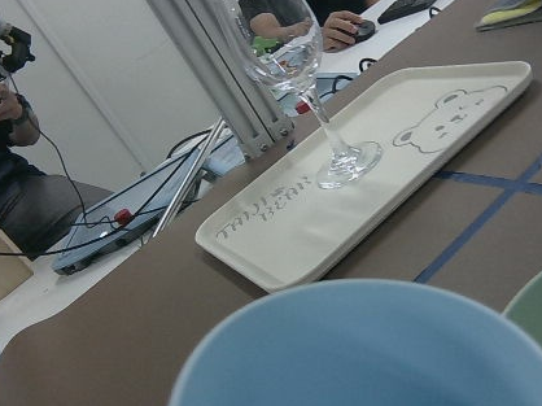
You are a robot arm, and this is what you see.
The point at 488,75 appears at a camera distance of 546 millimetres.
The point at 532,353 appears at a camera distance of 148 millimetres.
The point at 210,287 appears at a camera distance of 578 millimetres.
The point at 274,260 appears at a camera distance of 534 millimetres.
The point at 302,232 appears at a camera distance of 537 millimetres.
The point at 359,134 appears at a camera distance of 638 millimetres.
